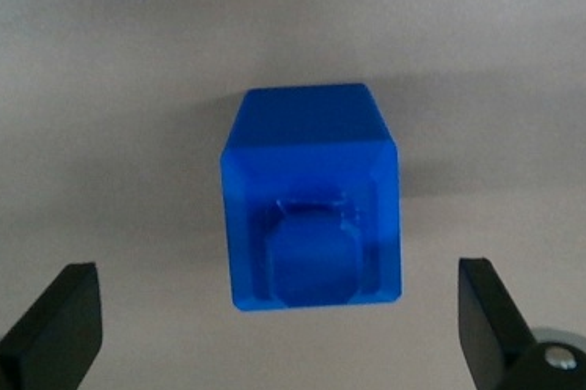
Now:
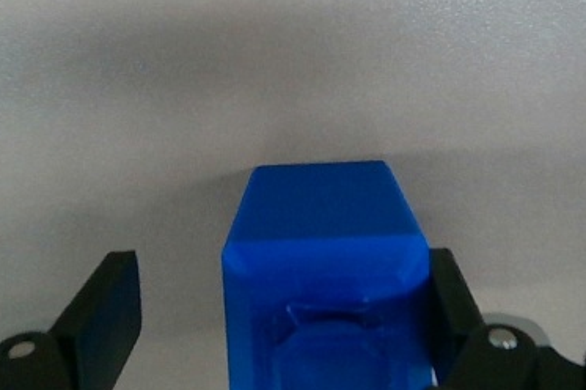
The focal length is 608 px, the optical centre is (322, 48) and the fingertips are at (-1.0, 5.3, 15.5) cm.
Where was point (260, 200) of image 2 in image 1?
[252, 118]
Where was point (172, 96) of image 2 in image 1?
[170, 27]
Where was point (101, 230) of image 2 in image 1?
[110, 147]
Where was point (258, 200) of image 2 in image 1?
[250, 118]
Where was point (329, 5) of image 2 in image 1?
out of view
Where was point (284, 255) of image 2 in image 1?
[273, 158]
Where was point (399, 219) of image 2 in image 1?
[374, 129]
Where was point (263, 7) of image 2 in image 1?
out of view
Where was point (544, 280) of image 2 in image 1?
[505, 187]
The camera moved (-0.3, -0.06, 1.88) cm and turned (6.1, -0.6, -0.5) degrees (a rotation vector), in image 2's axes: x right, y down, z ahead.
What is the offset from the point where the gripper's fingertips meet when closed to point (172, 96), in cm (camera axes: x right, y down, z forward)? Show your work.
Same point in image 1: (170, 27)
Lens distortion: small
With the camera's turn undone = (170, 27) rotated by (-6.1, 0.6, 0.5) degrees = (176, 90)
Shift in y = 90 − 96 = -6 px, too small to triangulate
Depth ≈ 19.9 cm
Right of the camera = (x − centre x) × depth ÷ focal length = (172 − 322) × 19.9 ÷ 608 = -4.9 cm
Down from the camera = (y − centre y) × depth ÷ focal length = (96 − 48) × 19.9 ÷ 608 = 1.6 cm
Offset = (right, down, depth) − fingertips = (-4.9, 1.6, 19.9) − (-1.0, 5.3, 15.5) = (-3.9, -3.7, 4.4) cm
Between the fingers? no
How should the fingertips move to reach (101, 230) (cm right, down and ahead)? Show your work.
Same point in image 1: (110, 147)
Lens distortion: small
With the camera's turn undone = (110, 147) rotated by (-6.1, 0.6, 0.5) degrees = (111, 213)
Shift in y = 213 − 230 = -17 px
Pixels from centre = 213 − 48 = 165 px
Depth = (focal length × move down − pixels from centre × move ahead) ÷ shift = (608 × (-0.06) − 165 × 1.88) ÷ (-17) = (-36.48 − 310.2) ÷ (-17) = -346.68 ÷ (-17) = 20.4 cm
Right of the camera = (x − centre x) × depth ÷ focal length = (101 − 322) × 20.4 ÷ 608 = -7.4 cm
Down from the camera = (y − centre y) × depth ÷ focal length = (230 − 48) × 20.4 ÷ 608 = 6.1 cm
Offset = (right, down, depth) − fingertips = (-7.4, 6.1, 20.4) − (-1.0, 5.3, 15.5) = (-6.4, 0.8, 4.9) cm
Between the fingers? no
